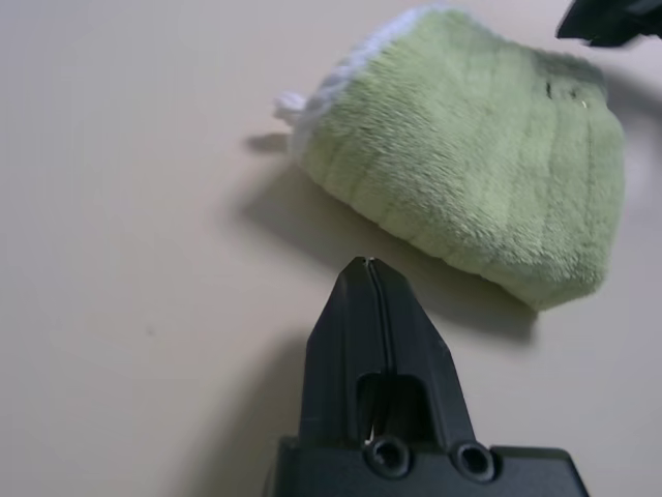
1. At which pixel can you see the towel, and how far away, in centimeters?
470,171, 15.6 cm
2. checking depth order, pixel 324,278 or pixel 25,390 nearer the camera?
pixel 25,390
